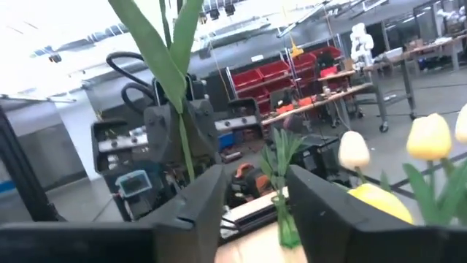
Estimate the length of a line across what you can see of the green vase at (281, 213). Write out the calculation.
Physical size ≈ 13.5 cm
Edge pixels: (277, 195), (291, 247)
Size in the image = √((291 - 277)² + (247 - 195)²) = 54 px
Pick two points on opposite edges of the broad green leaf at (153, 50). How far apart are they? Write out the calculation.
Physical size ≈ 1.6 cm
Edge pixels: (144, 57), (164, 44)
Size in the image = √((164 - 144)² + (57 - 44)²) = 24 px
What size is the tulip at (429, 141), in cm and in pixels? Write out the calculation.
Physical size ≈ 4.5 cm
Edge pixels: (429, 115), (429, 160)
Size in the image = 160 - 115 = 45 px
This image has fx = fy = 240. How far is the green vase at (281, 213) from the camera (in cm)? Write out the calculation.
Distance = focal length · physical size / size in the image = 240 · 13.5 / 54 = 60.0 cm
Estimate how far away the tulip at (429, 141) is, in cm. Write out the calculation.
Distance = focal length · physical size / size in the image = 240 · 4.5 / 45 = 24.0 cm
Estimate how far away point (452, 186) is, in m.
0.233
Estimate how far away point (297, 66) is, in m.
4.437
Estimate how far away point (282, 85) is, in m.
4.561
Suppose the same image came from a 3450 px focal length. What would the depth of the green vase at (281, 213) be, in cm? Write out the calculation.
Distance = focal length · physical size / size in the image = 3450 · 13.5 / 54 = 862.5 cm
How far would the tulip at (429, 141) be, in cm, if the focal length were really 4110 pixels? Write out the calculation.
Distance = focal length · physical size / size in the image = 4110 · 4.5 / 45 = 411.0 cm
